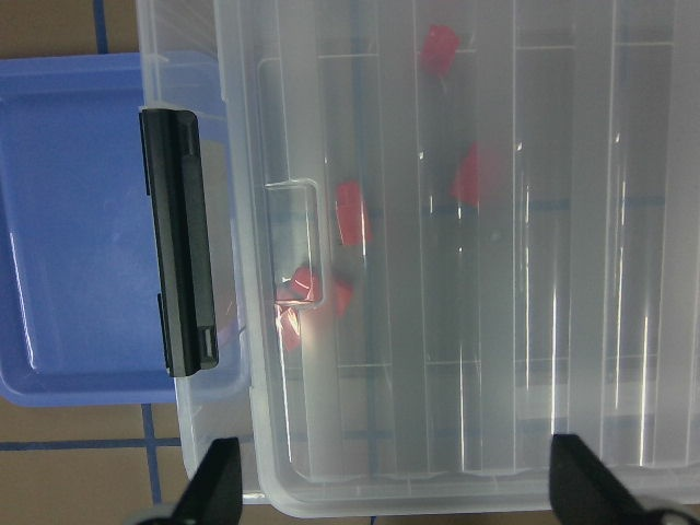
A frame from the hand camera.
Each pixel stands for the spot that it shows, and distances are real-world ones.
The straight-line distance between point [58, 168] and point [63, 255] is 8.5 cm.
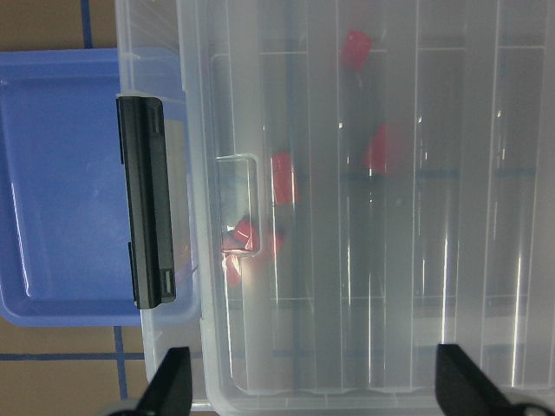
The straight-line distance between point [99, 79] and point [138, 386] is 40.4 cm.
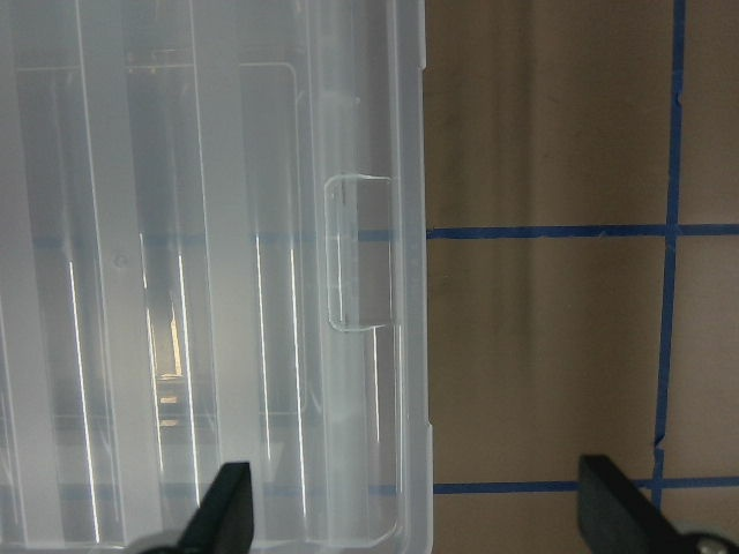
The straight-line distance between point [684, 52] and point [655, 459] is 36.9 cm.
